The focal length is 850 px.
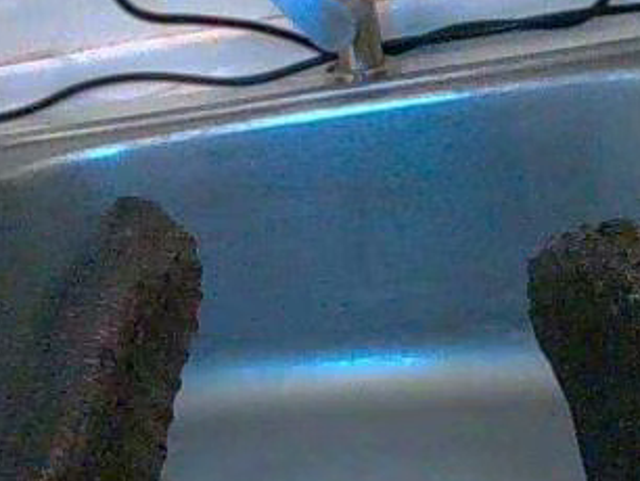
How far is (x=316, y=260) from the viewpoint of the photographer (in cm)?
47.8

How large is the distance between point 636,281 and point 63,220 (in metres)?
0.422

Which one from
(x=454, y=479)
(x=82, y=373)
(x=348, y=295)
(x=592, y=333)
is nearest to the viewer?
(x=82, y=373)

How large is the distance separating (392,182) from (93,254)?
380mm

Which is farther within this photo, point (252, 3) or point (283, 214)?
point (252, 3)

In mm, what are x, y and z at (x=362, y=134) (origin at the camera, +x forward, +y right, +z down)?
(451, 23, -57)

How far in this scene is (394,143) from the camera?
450 millimetres

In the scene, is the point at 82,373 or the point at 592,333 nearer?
the point at 82,373

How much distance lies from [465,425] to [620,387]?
387 millimetres

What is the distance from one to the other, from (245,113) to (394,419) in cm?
18.9

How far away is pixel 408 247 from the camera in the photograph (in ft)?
1.541

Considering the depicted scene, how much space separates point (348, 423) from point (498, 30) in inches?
9.83

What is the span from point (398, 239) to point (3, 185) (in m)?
0.219

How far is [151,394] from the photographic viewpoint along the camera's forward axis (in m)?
0.080

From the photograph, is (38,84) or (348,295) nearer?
(348,295)

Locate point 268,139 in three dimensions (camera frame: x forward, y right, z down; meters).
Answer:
(0.458, -0.028, -0.056)

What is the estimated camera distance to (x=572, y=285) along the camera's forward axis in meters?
0.093

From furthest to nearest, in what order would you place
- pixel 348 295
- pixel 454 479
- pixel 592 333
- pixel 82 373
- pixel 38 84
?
pixel 38 84 > pixel 348 295 > pixel 454 479 > pixel 592 333 > pixel 82 373

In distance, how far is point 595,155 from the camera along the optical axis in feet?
1.407

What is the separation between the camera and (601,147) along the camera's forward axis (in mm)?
426

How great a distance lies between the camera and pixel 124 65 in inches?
21.08

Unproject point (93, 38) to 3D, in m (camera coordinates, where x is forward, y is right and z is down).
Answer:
(0.544, -0.150, -0.133)

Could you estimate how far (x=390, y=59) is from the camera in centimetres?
49.1
